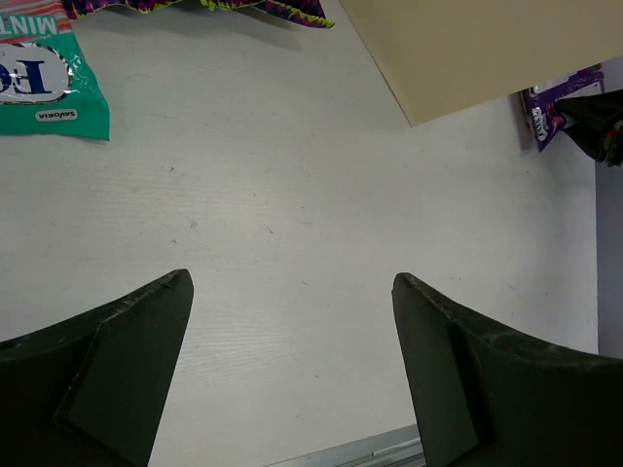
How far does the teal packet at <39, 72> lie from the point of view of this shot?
Around 9.0 inches

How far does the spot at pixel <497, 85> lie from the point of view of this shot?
Around 12.7 inches

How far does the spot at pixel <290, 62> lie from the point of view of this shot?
Around 13.5 inches

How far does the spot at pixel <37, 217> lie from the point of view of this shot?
Around 9.7 inches

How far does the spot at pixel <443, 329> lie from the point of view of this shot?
Around 3.7 inches

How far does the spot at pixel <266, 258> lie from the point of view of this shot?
Around 12.9 inches

